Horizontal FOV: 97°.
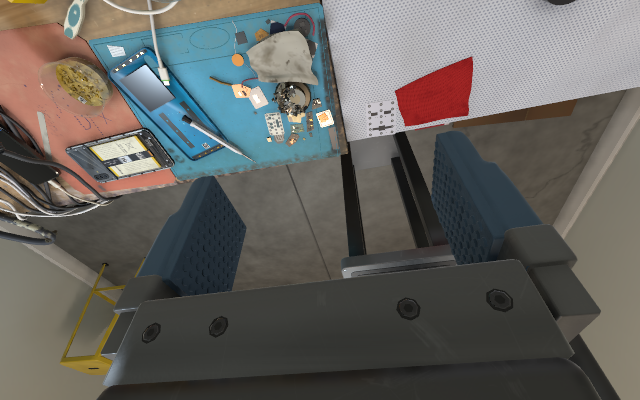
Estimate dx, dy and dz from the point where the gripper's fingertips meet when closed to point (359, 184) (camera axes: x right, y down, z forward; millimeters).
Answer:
(211, -78, 1396)

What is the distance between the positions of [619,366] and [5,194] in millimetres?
2464

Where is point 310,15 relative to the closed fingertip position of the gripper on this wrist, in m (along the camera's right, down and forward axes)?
(-0.014, -0.210, 0.198)

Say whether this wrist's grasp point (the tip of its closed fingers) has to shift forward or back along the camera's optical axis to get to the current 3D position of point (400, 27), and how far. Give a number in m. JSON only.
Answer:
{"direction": "forward", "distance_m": 0.205}

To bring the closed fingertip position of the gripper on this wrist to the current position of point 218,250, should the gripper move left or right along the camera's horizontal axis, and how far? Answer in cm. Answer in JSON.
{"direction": "left", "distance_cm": 4.6}

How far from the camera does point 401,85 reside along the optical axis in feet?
1.261

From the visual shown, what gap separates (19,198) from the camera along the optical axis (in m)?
0.542

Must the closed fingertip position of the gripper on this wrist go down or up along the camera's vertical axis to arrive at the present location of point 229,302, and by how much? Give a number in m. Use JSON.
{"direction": "down", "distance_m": 0.031}

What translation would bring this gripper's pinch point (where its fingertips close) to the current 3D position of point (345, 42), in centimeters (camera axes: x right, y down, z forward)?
(2.8, -18.8, 21.6)

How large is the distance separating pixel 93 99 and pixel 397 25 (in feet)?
1.358

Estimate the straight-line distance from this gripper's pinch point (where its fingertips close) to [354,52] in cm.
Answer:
29.0

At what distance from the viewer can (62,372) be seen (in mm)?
1847

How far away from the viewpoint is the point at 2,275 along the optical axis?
5.338 feet

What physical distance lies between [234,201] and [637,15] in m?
1.569

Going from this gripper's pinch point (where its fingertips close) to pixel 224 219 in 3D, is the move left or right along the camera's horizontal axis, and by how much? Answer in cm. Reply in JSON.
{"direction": "left", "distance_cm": 4.7}

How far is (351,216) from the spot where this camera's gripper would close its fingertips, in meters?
0.403

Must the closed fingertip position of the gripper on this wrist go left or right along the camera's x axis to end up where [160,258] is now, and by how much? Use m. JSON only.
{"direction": "left", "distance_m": 0.057}

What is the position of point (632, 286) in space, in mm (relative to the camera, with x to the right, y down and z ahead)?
(1437, 398, 1294)

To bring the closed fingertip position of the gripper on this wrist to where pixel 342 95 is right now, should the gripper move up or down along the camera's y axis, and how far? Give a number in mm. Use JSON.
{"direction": "up", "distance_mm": 141}

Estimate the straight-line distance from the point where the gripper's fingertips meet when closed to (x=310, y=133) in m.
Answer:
0.322
